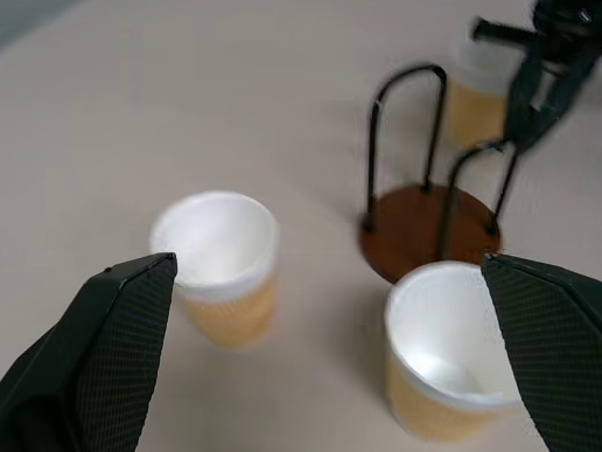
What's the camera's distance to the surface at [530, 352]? 8.7 centimetres
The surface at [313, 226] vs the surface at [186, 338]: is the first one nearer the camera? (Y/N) N
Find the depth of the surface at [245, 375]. 29.4 centimetres
